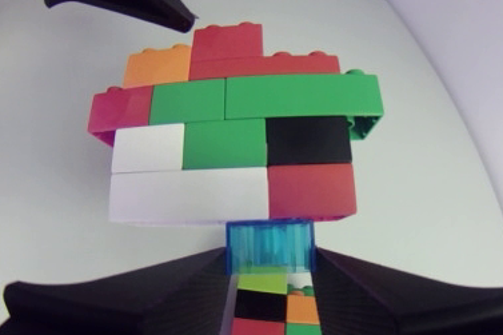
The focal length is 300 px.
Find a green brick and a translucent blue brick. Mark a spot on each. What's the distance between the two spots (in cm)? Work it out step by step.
Green brick: at (223, 143), depth ≈ 11.0 cm
Translucent blue brick: at (270, 243), depth ≈ 10.4 cm
Gap in the image plane ≈ 3.9 cm
Depth gap = 11.0 - 10.4 = 0.6 cm
Straight-line distance = √(gap in the image plane² + depth gap²) = √(3.9² + 0.6²) = 3.9 cm
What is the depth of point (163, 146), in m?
0.110
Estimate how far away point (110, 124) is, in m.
0.111
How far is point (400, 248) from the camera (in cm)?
32.5
